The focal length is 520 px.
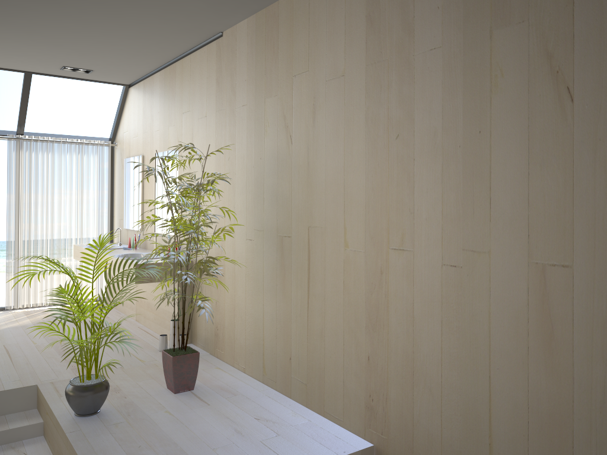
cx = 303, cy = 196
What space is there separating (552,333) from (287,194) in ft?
6.45

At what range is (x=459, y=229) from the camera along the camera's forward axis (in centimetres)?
243

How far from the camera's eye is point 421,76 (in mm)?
2629

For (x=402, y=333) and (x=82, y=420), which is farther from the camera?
(x=82, y=420)

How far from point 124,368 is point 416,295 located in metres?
2.63

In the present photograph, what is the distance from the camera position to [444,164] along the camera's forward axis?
98.6 inches

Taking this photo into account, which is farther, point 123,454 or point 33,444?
point 33,444

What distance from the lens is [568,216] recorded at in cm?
202

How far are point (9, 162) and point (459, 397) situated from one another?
5.81m

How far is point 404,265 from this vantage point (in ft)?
8.88

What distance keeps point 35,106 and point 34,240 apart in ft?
35.3

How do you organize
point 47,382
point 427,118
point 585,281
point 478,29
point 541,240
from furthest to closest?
1. point 47,382
2. point 427,118
3. point 478,29
4. point 541,240
5. point 585,281

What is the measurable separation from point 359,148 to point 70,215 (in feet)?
16.0

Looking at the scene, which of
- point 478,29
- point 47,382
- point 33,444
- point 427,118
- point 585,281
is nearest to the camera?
point 585,281

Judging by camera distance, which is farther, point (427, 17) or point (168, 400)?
point (168, 400)

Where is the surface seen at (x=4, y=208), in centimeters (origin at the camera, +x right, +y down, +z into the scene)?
(-862, 35, 1513)

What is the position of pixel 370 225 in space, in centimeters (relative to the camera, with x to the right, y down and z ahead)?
(37, 16, 292)

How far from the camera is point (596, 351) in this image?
1.93 metres

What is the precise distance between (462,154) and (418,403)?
4.10ft

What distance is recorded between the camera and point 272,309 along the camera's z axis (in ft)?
12.3

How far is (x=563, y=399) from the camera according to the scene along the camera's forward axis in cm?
202

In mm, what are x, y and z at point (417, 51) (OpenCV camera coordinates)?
(574, -733, 2654)

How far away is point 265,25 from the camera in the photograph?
12.7 feet
